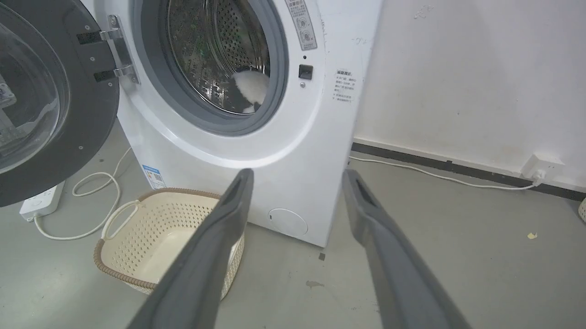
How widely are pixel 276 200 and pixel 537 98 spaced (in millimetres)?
907

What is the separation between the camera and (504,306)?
20.62 inches

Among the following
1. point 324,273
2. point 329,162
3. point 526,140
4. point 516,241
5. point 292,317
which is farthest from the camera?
point 526,140

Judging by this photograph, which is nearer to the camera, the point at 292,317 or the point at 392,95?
the point at 292,317

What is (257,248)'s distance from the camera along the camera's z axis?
0.64 meters

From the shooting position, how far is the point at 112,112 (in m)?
0.49

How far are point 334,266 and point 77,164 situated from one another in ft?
2.19

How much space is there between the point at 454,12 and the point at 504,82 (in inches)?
11.14

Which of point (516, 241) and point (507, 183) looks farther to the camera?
point (507, 183)

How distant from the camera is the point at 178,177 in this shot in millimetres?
653

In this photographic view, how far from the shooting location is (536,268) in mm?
597

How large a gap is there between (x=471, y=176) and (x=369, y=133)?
1.454 feet

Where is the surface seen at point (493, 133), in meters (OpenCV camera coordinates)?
(0.731, -0.108, 0.782)

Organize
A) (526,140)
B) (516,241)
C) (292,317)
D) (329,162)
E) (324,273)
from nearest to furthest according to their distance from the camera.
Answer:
(329,162)
(292,317)
(324,273)
(516,241)
(526,140)

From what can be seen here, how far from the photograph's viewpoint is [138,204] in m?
0.56

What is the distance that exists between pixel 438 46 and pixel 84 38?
0.92 metres

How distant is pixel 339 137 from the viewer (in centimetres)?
39.4

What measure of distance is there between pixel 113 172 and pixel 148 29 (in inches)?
26.76

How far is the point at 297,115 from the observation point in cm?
41.9

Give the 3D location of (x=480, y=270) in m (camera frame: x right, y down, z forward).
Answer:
(0.527, 0.301, 0.597)

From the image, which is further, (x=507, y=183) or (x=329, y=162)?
(x=507, y=183)

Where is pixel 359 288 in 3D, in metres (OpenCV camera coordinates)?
(0.174, 0.321, 0.563)

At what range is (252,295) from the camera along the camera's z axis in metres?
0.55
